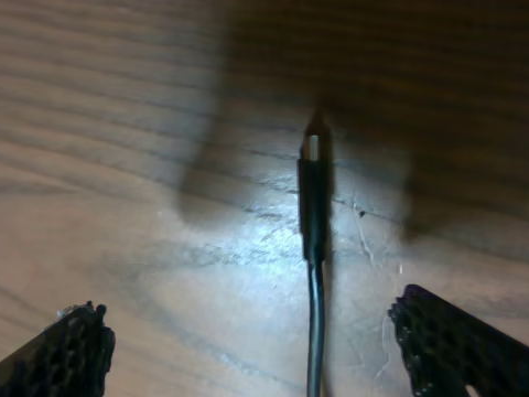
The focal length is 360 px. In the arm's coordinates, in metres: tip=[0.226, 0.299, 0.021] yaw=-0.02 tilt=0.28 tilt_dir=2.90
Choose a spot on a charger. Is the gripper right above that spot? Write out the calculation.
Charger: at (313, 210)
Spot straight below the gripper: (261, 268)
Gap right in the image ≈ 0.015 m
Gap up in the image ≈ 0.025 m
Image right, in the arm's axes = (cos(yaw), sin(yaw)) = (cos(-0.02), sin(-0.02)) = (1.000, -0.020)
Image up, in the arm's axes = (-sin(yaw), cos(yaw)) = (0.020, 1.000)
Move = gap right * image right + gap up * image up = 0.015 * (1.000, -0.020) + 0.025 * (0.020, 1.000) = (0.015, 0.025) m
Goal = tip + move = (0.226, 0.299) + (0.015, 0.025) = (0.241, 0.324) m
Distance to move = sqrt(0.015^2 + 0.025^2) = 0.029 m
Lined up (within 0.02 m)? 0.029 >= 0.02, so no
